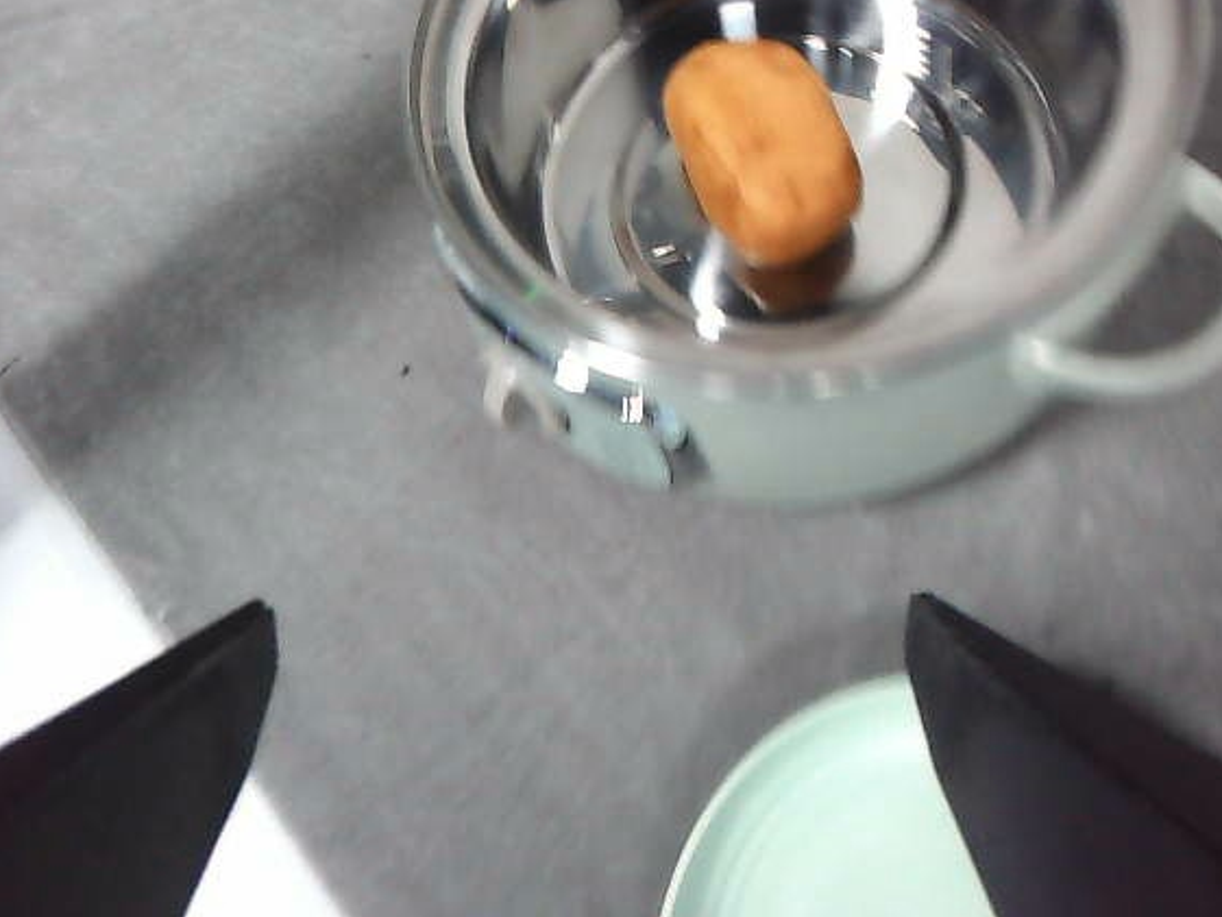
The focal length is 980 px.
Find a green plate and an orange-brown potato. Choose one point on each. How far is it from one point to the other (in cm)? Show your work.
Green plate: pixel (828, 826), depth ~ 33.5 cm
Orange-brown potato: pixel (756, 129), depth ~ 33.1 cm
Offset in the image plane ~ 23.6 cm
Depth offset = 33.5 - 33.1 = 0.4 cm
Straight-line distance = sqrt(offset in the image plane**2 + depth offset**2) = sqrt(23.6**2 + 0.4**2) = 23.6 cm
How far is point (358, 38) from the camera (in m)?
0.515
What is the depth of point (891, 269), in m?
0.380
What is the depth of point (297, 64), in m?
0.517
